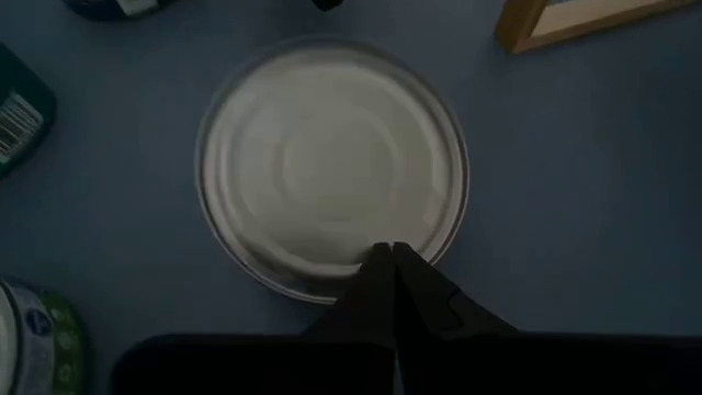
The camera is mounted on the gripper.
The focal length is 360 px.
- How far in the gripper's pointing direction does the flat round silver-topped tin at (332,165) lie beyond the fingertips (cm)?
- Looks like 3.1 cm.
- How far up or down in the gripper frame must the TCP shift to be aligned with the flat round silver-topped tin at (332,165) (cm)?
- It's 2.2 cm up in the gripper's frame.
